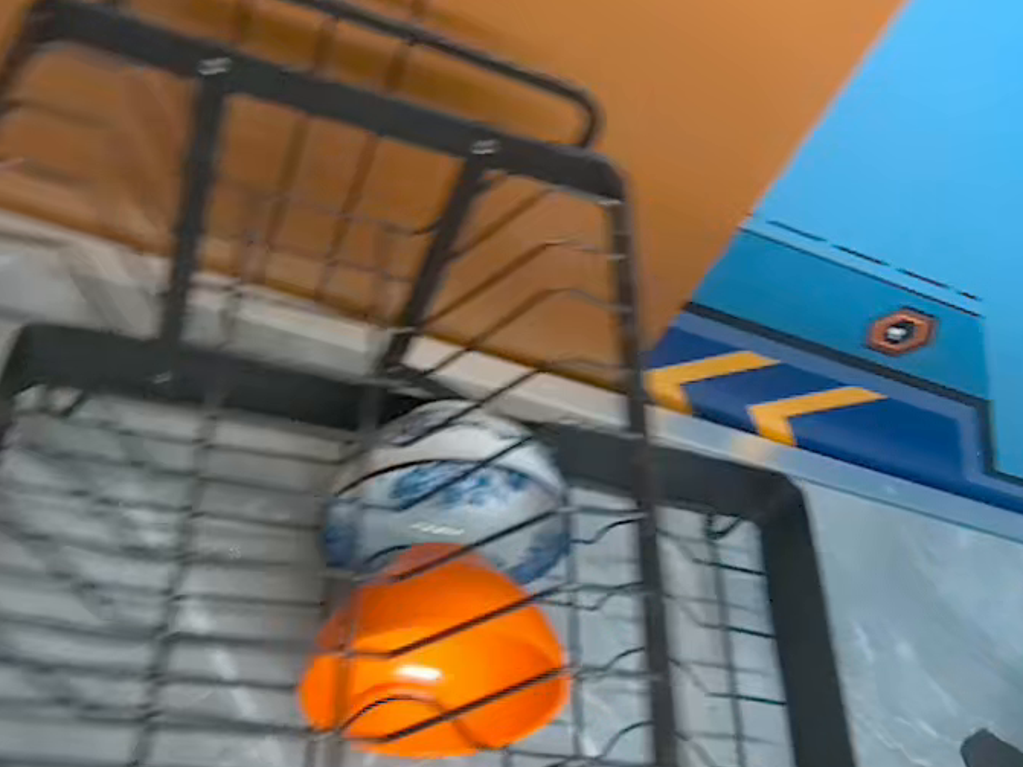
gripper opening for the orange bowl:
109 mm
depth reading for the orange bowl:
435 mm
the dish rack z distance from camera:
577 mm
